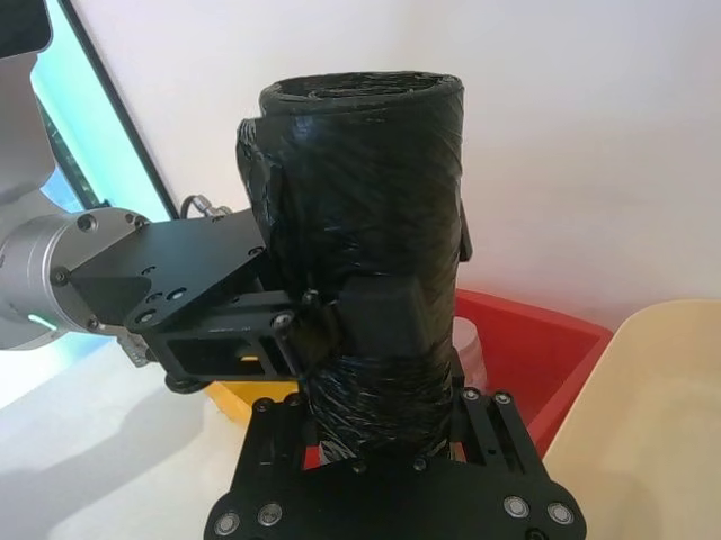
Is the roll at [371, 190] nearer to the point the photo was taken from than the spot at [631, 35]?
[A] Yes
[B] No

A

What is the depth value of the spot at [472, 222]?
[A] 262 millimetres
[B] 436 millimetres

B

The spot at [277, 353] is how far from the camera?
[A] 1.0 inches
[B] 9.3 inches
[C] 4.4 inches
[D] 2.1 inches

C

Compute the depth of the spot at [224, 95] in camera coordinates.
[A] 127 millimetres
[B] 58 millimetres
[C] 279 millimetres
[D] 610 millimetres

D

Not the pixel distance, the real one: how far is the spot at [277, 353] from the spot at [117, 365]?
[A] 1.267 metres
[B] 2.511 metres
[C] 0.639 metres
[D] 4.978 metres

C

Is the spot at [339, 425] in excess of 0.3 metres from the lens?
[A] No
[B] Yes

A

